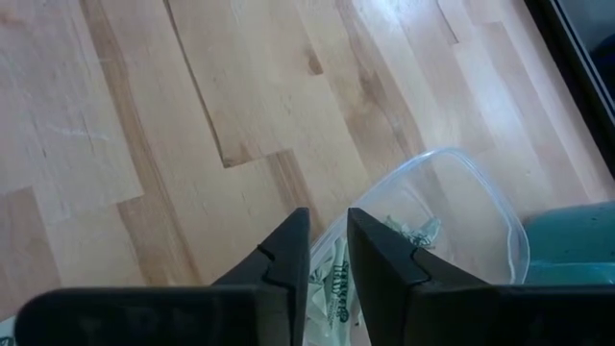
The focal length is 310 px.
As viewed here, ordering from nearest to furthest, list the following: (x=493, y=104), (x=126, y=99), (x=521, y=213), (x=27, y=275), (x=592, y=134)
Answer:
(x=27, y=275), (x=126, y=99), (x=521, y=213), (x=493, y=104), (x=592, y=134)

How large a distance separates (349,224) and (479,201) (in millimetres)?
176

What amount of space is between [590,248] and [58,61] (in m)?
0.323

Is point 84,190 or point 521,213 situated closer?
point 84,190

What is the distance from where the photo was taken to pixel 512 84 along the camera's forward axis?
290mm

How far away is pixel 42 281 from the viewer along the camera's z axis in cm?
13.9

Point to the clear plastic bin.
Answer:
(459, 216)

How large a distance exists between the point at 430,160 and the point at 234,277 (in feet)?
0.668

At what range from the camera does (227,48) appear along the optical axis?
19.8cm

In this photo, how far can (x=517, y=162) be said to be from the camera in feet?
0.875

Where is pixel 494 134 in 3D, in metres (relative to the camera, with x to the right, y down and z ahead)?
(0.160, -0.032, 0.265)

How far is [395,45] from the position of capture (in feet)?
0.818

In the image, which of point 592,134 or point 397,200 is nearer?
point 397,200

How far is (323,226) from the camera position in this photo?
19.1cm

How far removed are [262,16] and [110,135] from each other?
0.404 feet

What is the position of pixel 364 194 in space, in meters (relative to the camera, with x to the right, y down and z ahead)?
(0.039, 0.015, 0.206)

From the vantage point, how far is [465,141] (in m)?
0.251

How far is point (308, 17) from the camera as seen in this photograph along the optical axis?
0.226 metres
